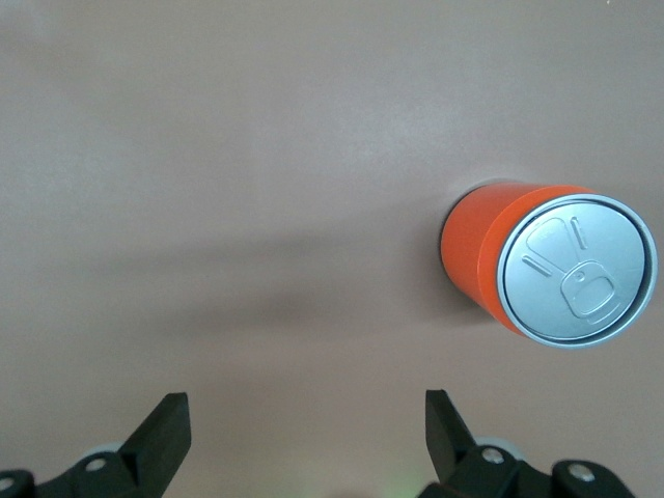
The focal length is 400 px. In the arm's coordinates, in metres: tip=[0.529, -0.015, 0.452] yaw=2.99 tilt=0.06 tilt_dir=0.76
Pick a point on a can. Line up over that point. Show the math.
Can: at (556, 259)
Where the gripper would land: (335, 241)
Gap right in the picture ≈ 0.233 m
Gap up in the picture ≈ 0.005 m (measured in the arm's xy plane; from this camera angle, the point appears below the landing spot)
Picture right, in the arm's axes = (cos(yaw), sin(yaw)) = (cos(2.99), sin(2.99)) = (-0.989, 0.151)
Picture up, in the arm's axes = (-sin(yaw), cos(yaw)) = (-0.151, -0.989)
Move = gap right × picture right + gap up × picture up = 0.233 × (-0.989, 0.151) + 0.005 × (-0.151, -0.989) = (-0.231, 0.030) m
Target = tip + move = (0.529, -0.015) + (-0.231, 0.030) = (0.298, 0.015) m
Length of the move = √((-0.231)² + 0.030²) = 0.233 m
Lined up already (within 0.02 m)? 0.233 ≥ 0.02, so no
